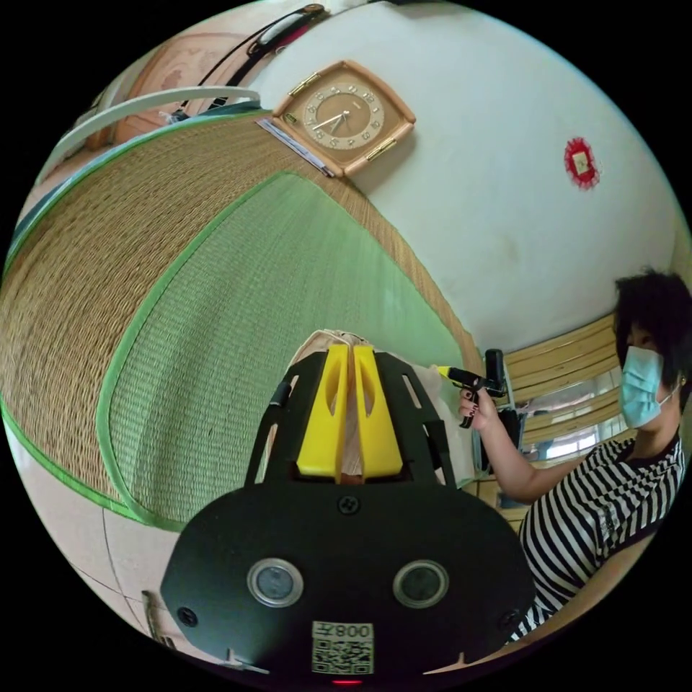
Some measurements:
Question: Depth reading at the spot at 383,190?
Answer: 80.5 centimeters

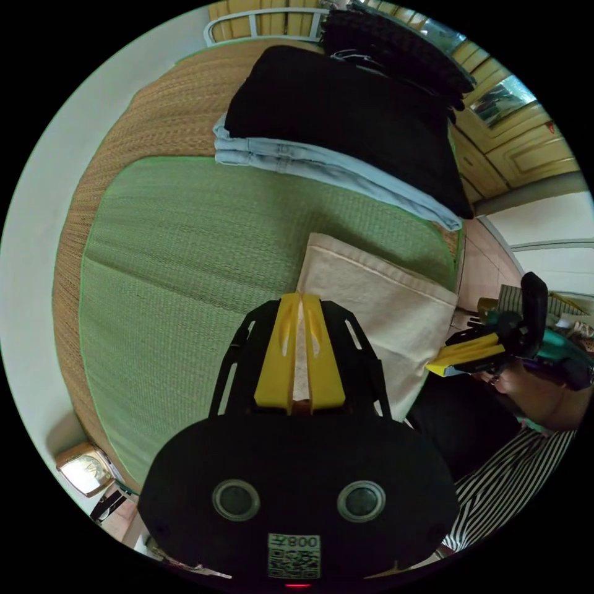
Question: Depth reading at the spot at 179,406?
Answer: 26.7 centimeters

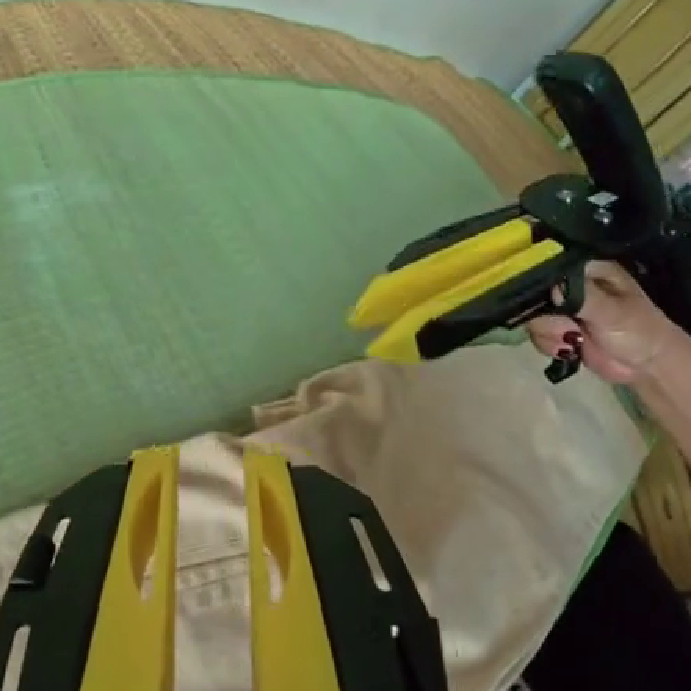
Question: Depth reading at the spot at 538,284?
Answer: 20.5 centimeters

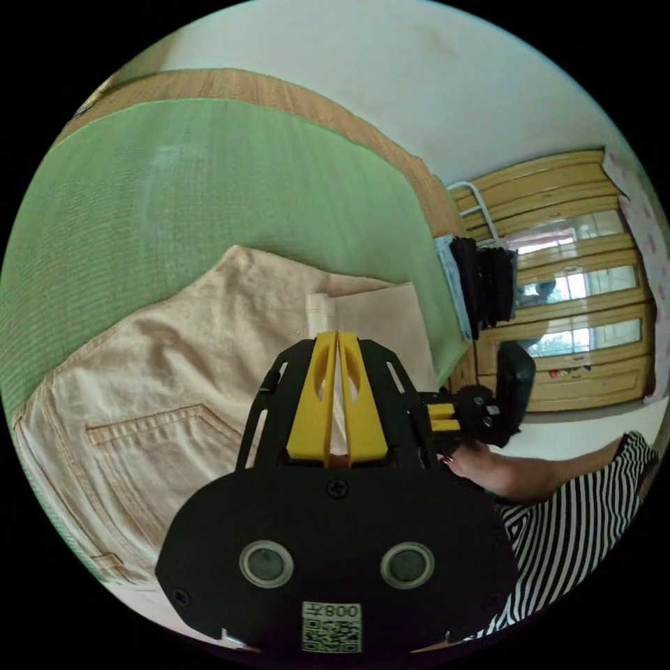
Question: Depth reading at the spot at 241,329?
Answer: 23.9 centimeters

